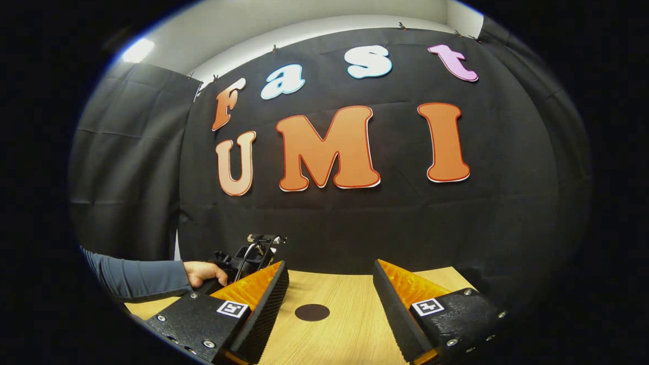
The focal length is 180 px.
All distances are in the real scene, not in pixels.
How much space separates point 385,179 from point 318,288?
18.17 inches

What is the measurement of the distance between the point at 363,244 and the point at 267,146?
21.72 inches

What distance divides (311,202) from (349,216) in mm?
142

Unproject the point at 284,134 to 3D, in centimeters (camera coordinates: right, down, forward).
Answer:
(-15.2, -20.6, 64.0)

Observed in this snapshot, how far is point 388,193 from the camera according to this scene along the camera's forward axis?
51.6cm

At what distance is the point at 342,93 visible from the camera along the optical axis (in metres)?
0.573

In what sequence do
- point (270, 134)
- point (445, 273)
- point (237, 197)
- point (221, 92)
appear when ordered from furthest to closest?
1. point (221, 92)
2. point (237, 197)
3. point (270, 134)
4. point (445, 273)

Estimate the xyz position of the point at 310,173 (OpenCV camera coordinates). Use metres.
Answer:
(-0.048, -0.035, 0.604)

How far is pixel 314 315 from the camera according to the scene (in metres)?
0.332

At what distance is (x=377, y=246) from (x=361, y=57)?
0.823 meters

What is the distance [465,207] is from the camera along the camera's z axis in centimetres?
42.2

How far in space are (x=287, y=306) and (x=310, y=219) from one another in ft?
1.140

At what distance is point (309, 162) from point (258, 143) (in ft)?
0.857

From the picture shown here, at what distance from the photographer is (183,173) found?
795 mm

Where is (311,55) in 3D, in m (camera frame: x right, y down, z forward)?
(-0.068, -0.703, 0.647)

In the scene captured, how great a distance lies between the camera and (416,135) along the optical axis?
474 mm

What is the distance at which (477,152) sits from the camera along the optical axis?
39.2 centimetres

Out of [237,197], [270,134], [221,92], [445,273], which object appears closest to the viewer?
[445,273]

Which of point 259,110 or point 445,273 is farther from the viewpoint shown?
point 259,110

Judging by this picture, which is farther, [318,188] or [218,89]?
[218,89]

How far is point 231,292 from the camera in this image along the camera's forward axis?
0.272 ft

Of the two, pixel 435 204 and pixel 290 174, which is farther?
pixel 290 174

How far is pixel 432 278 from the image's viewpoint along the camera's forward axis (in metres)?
0.425
